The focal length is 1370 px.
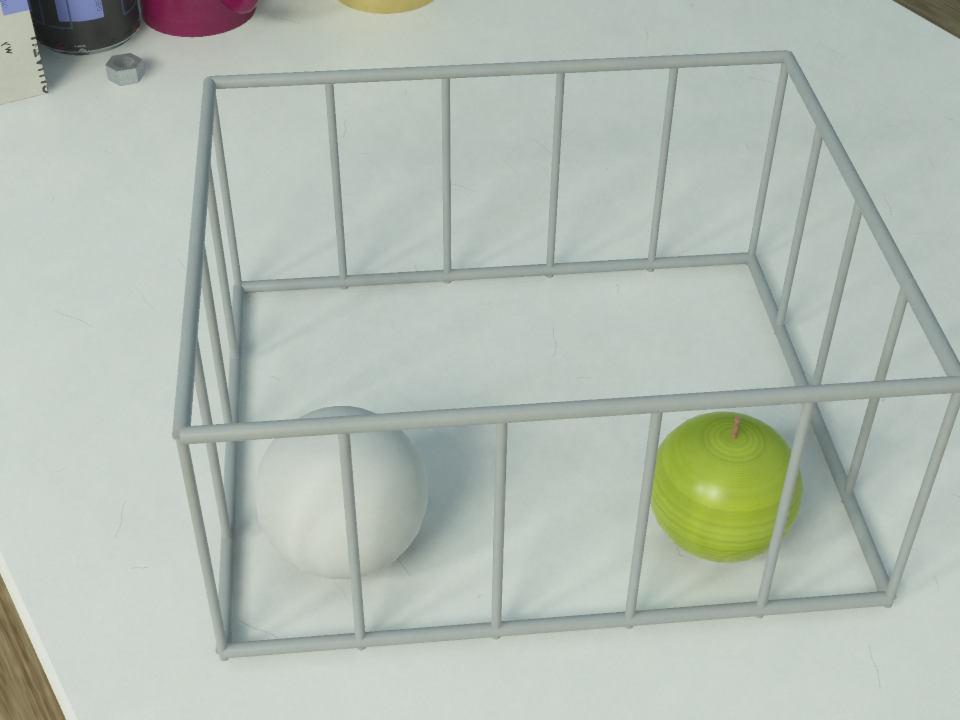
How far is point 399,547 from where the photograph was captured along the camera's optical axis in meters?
0.515

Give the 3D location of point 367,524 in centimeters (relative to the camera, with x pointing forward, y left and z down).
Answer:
(50.0, 4.1, 6.0)

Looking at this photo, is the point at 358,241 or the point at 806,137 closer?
the point at 358,241

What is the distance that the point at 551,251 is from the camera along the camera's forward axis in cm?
67.1

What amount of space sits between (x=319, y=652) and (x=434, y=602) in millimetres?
49

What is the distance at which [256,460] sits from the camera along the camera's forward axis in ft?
1.928

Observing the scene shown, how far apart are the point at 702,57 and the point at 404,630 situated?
28.4cm

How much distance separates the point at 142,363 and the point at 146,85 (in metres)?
0.249

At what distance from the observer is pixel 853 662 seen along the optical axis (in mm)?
513

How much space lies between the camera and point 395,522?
50.6cm

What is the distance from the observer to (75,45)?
0.831m

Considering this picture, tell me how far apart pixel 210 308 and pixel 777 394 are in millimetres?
224

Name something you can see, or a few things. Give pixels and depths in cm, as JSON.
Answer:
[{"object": "nut", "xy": [125, 69], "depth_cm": 80.8}]

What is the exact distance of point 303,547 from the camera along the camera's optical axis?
0.504 meters

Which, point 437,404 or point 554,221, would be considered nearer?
point 437,404

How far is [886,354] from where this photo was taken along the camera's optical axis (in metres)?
0.515

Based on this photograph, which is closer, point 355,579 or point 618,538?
point 355,579

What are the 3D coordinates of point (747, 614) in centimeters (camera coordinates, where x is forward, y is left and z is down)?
(52.4, -10.3, 9.8)
